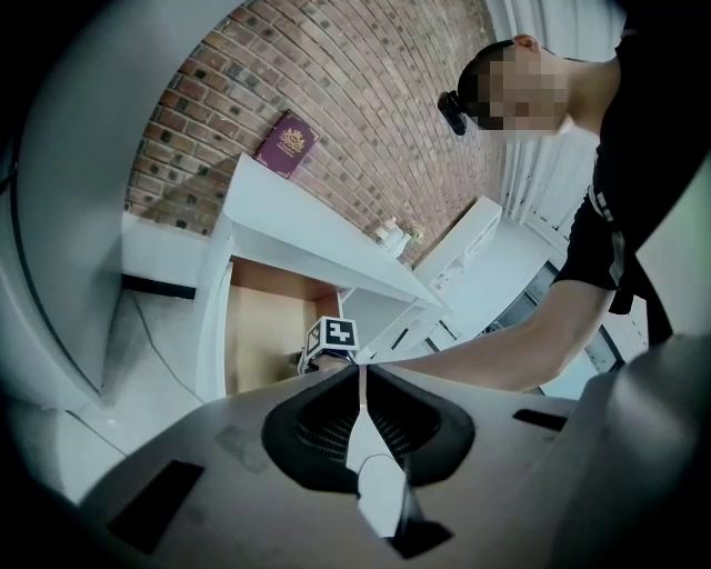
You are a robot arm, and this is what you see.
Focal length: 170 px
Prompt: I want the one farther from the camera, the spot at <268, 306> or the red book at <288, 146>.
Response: the red book at <288, 146>

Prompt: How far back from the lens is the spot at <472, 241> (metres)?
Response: ~1.480 m

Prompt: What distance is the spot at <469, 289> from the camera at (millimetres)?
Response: ~2330 mm

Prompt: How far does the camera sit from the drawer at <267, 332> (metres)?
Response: ~0.348 m

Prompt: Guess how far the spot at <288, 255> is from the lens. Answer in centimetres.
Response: ~23.9 cm

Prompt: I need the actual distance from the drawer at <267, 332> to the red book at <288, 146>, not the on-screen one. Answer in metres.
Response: ~0.626 m

